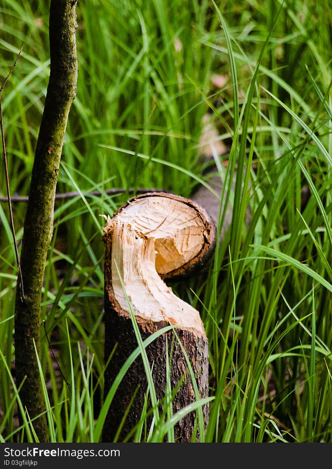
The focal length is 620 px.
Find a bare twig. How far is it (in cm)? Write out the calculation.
Pixel: (54, 355)
Edges: (42, 321), (68, 387)
Size in the image = sqrt((68 - 42)^2 + (387 - 321)^2) = 71 px
Actual size ≈ 8.3 cm
Distance = focal length * actual size / size in the image = 620 * 8.3 / 71 = 72.5 cm
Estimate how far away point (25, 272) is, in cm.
65.6
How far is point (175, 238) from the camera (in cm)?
74.0
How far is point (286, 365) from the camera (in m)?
0.823
